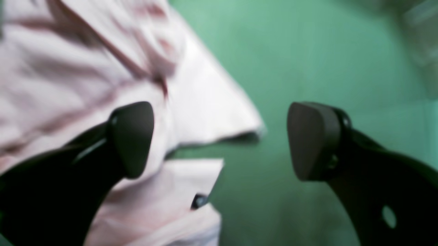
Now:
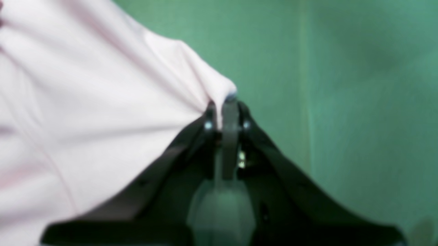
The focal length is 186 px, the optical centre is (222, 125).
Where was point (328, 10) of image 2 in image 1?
[321, 90]
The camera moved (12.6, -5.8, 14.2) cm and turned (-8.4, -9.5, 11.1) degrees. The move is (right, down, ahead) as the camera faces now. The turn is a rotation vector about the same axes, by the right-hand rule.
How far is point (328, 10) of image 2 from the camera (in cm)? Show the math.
In image 1: (321, 90)
Lens distortion: small
With the camera's turn undone = (321, 90) rotated by (8.4, 9.5, -11.1) degrees = (358, 30)
Shift in x = 358 − 328 = 30 px
Pixels from centre = 358 − 222 = 136 px
Depth = (focal length × move right − pixels from centre × move ahead) / shift = (186 × 12.6 − 136 × 14.2) / 30 = (2343.6 − 1931.2) / 30 = 412.4 / 30 = 13.7 cm
